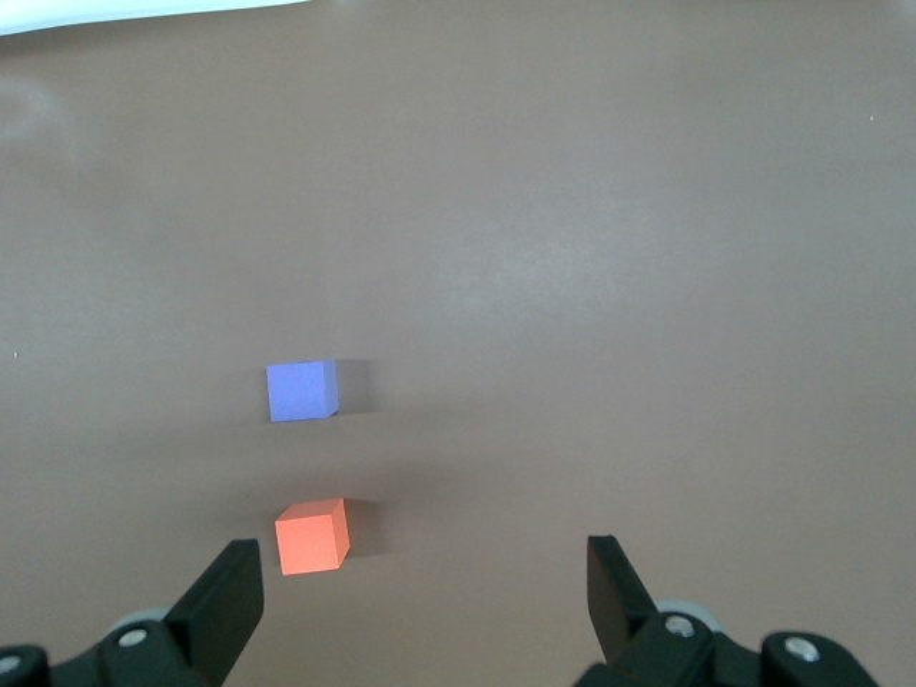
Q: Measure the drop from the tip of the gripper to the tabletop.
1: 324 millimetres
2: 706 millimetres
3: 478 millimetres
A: 3
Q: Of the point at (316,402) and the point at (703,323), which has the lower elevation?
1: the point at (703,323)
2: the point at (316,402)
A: 1
